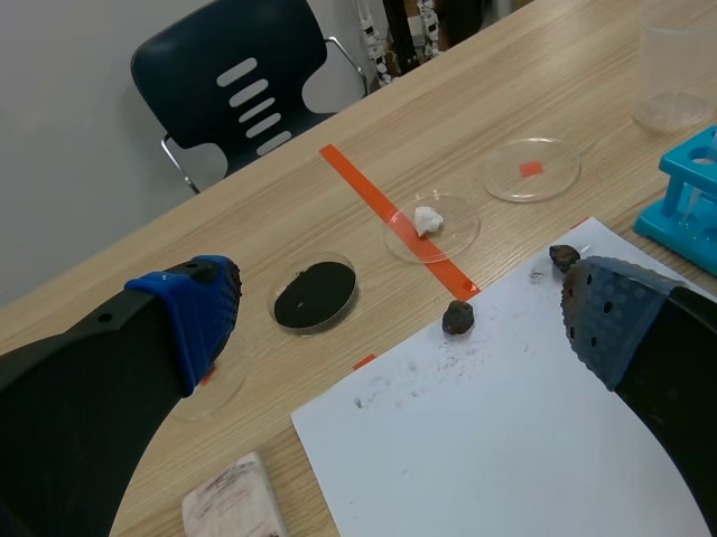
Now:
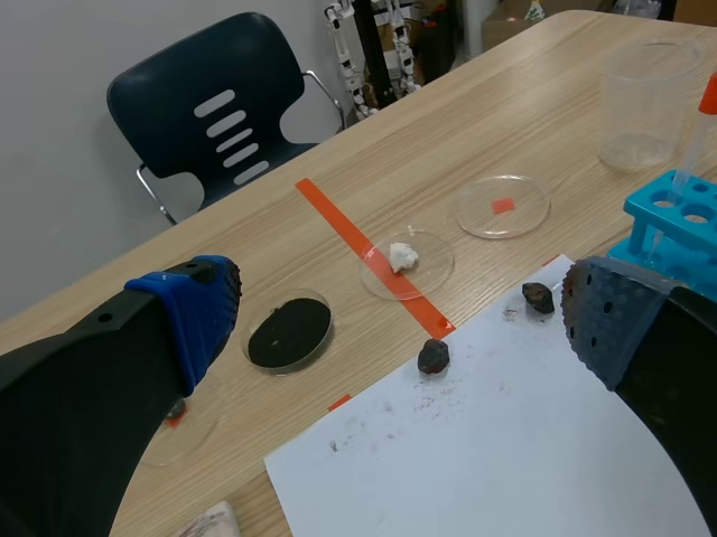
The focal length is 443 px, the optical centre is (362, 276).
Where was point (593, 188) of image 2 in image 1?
[626, 150]
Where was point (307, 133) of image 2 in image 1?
[329, 102]
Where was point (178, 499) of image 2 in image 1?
[210, 450]
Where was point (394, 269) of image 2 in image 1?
[419, 232]
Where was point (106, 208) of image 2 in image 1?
[133, 179]
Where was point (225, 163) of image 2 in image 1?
[248, 134]
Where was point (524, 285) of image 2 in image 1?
[552, 248]
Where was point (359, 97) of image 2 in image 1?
[381, 66]
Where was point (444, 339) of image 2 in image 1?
[469, 301]
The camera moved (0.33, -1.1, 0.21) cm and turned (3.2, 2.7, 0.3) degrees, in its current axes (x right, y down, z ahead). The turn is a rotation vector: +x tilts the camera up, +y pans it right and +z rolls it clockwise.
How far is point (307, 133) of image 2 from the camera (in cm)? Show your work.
In image 1: (329, 102)
Lens distortion: small
Without the rotation = (329, 102) rotated by (-3.2, -2.7, -0.3) degrees = (308, 129)
Disparity in y = 129 - 133 = -4 px, too small to triangulate
Depth ≈ 202.8 cm
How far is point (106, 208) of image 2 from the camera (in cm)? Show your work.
In image 1: (133, 179)
Lens distortion: small
Without the rotation = (133, 179) rotated by (-3.2, -2.7, -0.3) degrees = (108, 204)
Disparity in y = 204 - 208 = -4 px, too small to triangulate
Depth ≈ 111.3 cm
